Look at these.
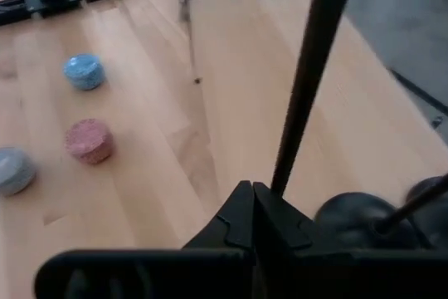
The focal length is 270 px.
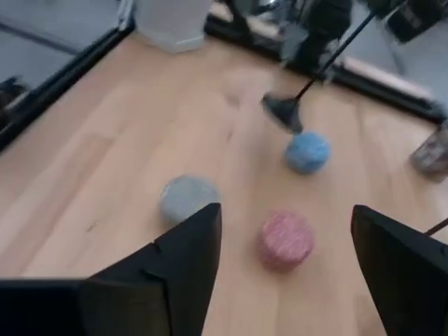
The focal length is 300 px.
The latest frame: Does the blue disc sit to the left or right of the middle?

right

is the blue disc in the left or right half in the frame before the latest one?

left

